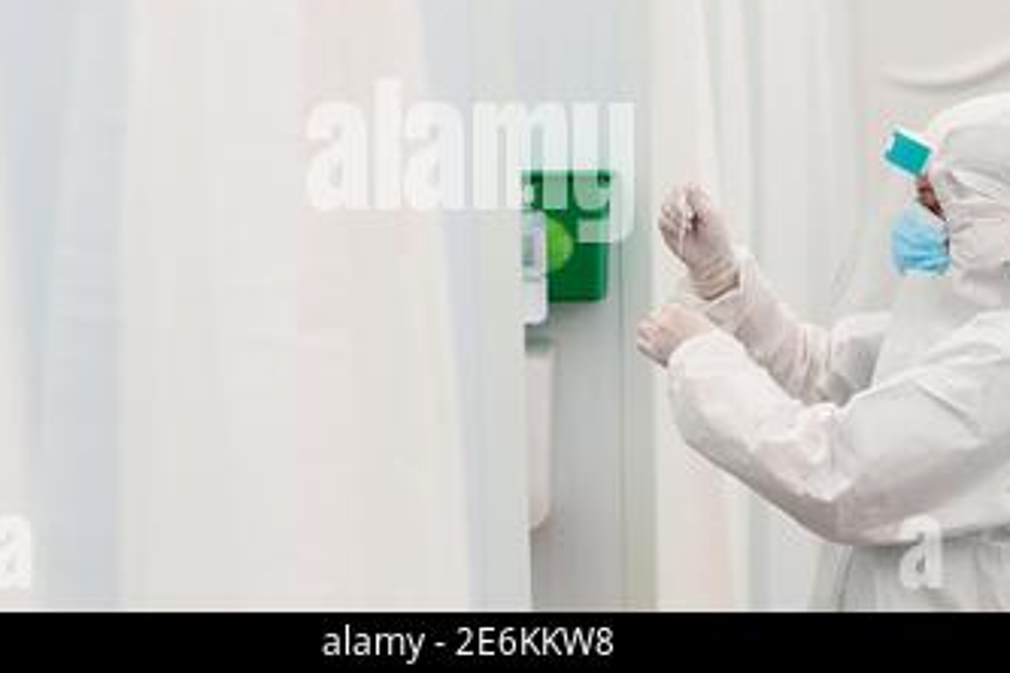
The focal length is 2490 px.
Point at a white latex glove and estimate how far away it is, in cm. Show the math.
Pixel: (699, 241)
Endpoints: (677, 189), (723, 292)
Apparent size = sqrt((723 - 677)^2 + (292 - 189)^2) = 113 px
Real size ≈ 17.9 cm
Distance = focal length * real size / apparent size = 2490 * 17.9 / 113 = 394.4 cm
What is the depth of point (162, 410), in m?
2.53
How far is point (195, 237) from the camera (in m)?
2.53
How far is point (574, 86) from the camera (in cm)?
433.2
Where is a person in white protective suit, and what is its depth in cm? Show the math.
Pixel: (923, 380)
Endpoints: (905, 604), (947, 113)
Apparent size = sqrt((947 - 905)^2 + (604 - 113)^2) = 493 px
Real size ≈ 71.4 cm
Distance = focal length * real size / apparent size = 2490 * 71.4 / 493 = 360.6 cm
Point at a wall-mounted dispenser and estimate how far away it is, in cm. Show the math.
Pixel: (574, 228)
Endpoints: (565, 171), (583, 301)
Apparent size = sqrt((583 - 565)^2 + (301 - 171)^2) = 131 px
Real size ≈ 22.3 cm
Distance = focal length * real size / apparent size = 2490 * 22.3 / 131 = 423.9 cm
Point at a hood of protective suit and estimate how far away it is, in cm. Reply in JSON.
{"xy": [1008, 177], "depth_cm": 369.0}
